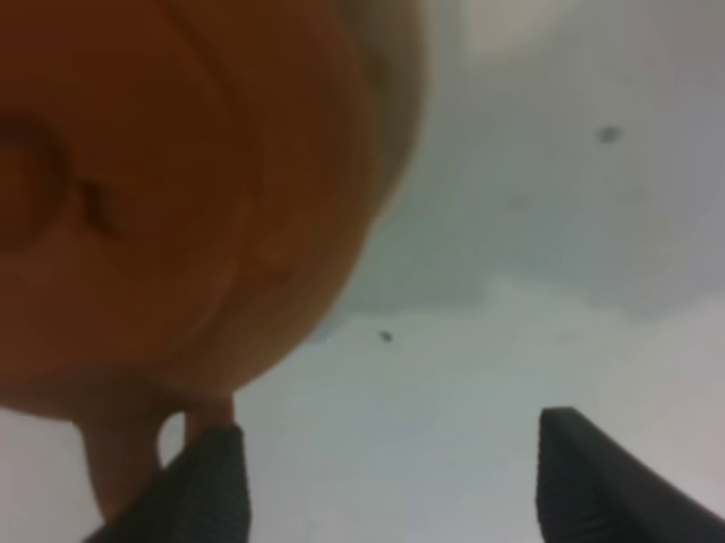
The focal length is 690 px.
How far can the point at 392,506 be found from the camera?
0.641ft

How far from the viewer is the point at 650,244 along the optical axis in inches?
6.46

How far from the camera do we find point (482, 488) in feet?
0.635

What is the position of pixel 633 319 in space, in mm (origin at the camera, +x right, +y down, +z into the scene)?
(67, 12, 172)

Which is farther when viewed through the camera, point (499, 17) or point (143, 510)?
point (499, 17)

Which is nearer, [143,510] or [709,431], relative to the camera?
[143,510]

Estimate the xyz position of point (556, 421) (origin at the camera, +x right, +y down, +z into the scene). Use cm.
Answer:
(3.0, 2.3, 10.8)

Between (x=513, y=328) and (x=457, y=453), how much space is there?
0.132 feet

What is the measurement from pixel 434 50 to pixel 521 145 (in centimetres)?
2.9

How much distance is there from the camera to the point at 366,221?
0.514 ft

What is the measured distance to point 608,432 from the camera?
18.6 centimetres

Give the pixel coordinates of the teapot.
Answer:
[171,191]

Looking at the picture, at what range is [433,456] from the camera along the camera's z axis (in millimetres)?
189

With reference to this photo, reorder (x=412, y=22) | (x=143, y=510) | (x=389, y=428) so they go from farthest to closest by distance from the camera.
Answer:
(x=389, y=428) > (x=412, y=22) > (x=143, y=510)

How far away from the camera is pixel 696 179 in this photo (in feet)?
0.518

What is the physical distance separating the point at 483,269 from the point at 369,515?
0.081 metres

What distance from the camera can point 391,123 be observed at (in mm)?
150

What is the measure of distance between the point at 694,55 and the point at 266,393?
126mm
